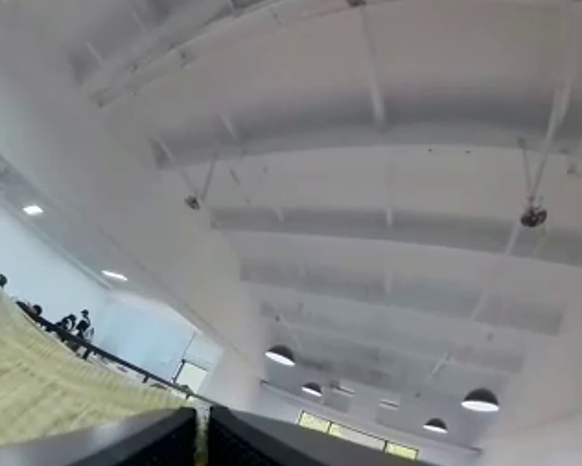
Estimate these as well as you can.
How far back from the lens is pixel (162, 157)?
a: 1.74 m
b: 3.68 m
b: 3.68 m
Is pixel (151, 183) more remote from the camera than pixel (238, 81)?
a: No
b: Yes
b: Yes
How far do you reckon pixel (258, 279) is from pixel (238, 81)?
a: 6.31 m
b: 3.86 m
c: 10.32 m
d: 2.36 m
b: 3.86 m
Pixel (23, 80) vs pixel (231, 179), which is nearer the lens?
a: pixel (23, 80)
b: pixel (231, 179)
a: pixel (23, 80)
Guess how far pixel (236, 39) is from the lens.
a: 2.01 m
b: 2.91 m
a: 2.01 m
Estimate how far from the lens pixel (258, 279) is.
a: 3.93 m
b: 5.61 m
b: 5.61 m
Tell me how far it is between pixel (151, 183) and pixel (231, 179).
a: 1.17 m
b: 1.69 m
a: 1.17 m
I'm wondering how far pixel (236, 39) is from pixel (23, 80).
a: 4.19 m
b: 2.48 m
b: 2.48 m
